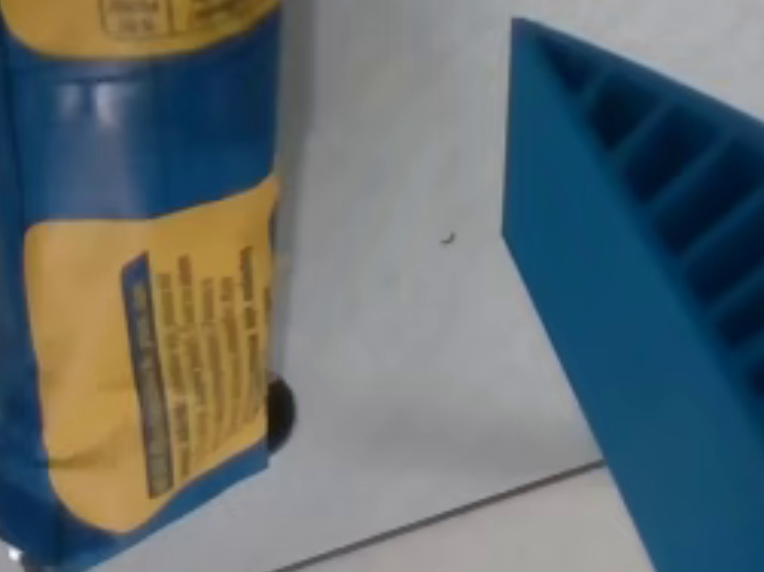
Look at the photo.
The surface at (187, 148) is 27 millimetres above the tabletop.
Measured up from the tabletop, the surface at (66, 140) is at 27 millimetres.
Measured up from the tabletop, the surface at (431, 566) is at 0 millimetres.
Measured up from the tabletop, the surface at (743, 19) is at 0 millimetres.
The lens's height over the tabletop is 212 millimetres.
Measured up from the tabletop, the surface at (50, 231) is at 26 millimetres.
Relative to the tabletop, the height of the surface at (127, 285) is 28 millimetres.
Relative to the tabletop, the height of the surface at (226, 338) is 25 millimetres.
